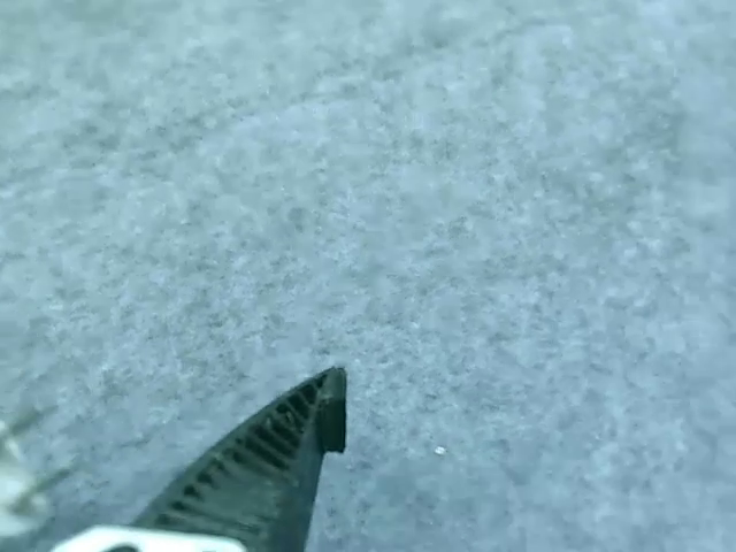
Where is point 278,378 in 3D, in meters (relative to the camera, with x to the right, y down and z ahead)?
(-0.027, 0.027, 0.137)

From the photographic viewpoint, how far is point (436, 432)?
135mm

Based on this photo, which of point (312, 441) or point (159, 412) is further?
point (159, 412)

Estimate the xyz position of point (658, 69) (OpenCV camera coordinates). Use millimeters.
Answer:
(86, -64, 161)

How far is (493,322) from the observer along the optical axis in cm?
14.2

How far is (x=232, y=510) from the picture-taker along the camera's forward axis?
8.1 cm

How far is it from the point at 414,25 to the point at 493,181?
56 mm

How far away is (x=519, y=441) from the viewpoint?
13.6 cm

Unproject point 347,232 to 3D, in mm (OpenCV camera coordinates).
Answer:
(-9, -12, 146)

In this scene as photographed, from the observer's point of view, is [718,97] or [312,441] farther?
[718,97]

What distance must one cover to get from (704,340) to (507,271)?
2.25 inches

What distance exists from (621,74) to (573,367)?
0.300ft

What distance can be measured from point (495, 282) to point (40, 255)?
12.4 centimetres

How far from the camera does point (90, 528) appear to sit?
0.127 m

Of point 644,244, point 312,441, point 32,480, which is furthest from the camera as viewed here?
point 644,244

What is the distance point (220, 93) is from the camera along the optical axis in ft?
0.504

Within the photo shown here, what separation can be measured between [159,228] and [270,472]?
0.083m

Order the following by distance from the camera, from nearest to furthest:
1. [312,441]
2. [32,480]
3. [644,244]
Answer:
1. [312,441]
2. [32,480]
3. [644,244]

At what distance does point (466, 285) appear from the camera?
5.67 inches

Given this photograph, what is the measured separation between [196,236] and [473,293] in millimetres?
78

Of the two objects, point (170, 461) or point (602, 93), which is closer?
point (170, 461)

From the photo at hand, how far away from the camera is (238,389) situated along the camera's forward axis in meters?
0.136

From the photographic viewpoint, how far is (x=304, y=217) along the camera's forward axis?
146mm
